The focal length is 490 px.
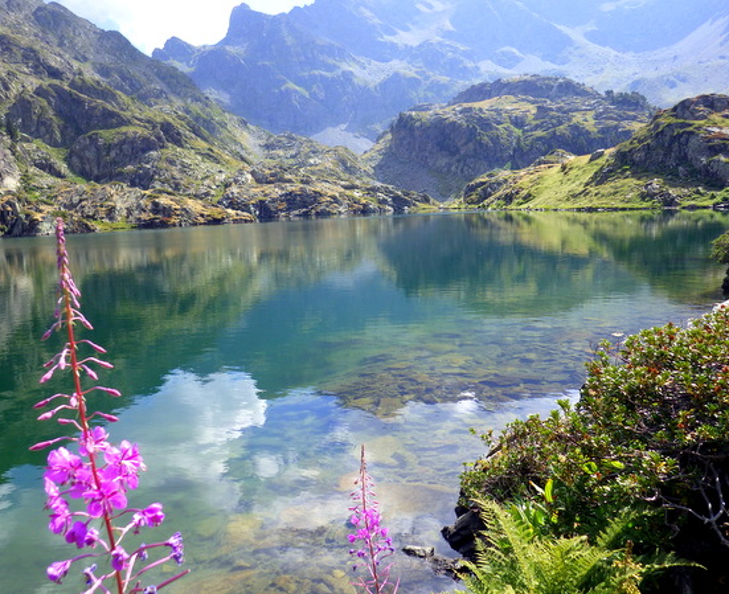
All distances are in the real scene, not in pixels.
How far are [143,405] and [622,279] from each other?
169ft

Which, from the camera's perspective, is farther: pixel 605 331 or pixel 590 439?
pixel 605 331

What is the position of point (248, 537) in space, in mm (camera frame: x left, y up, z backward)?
(3675, -7603, -15442)

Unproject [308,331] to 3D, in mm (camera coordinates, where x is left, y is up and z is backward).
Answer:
(4669, -2911, -41256)

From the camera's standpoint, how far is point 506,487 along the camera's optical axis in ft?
44.3

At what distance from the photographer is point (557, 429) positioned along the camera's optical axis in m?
12.9

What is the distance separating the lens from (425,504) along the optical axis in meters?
16.8

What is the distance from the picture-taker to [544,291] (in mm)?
52207

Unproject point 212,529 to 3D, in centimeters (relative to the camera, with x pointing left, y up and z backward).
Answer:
(496, -759, -1595)

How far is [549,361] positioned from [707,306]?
67.8 feet

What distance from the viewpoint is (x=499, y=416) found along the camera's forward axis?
2315 cm

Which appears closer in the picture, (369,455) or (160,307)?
(369,455)

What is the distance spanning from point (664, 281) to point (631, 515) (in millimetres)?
54644

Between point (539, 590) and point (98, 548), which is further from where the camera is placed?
point (98, 548)

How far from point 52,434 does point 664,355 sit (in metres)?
26.0

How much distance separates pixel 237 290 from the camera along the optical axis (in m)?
62.0

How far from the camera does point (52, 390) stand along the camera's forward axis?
30395mm

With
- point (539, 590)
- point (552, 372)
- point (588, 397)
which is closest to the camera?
point (539, 590)

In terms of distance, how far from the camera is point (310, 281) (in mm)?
67162

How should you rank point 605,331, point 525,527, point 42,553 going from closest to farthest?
point 525,527, point 42,553, point 605,331

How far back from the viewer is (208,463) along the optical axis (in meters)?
20.5

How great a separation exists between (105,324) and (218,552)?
38.2m

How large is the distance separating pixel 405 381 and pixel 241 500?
12950mm
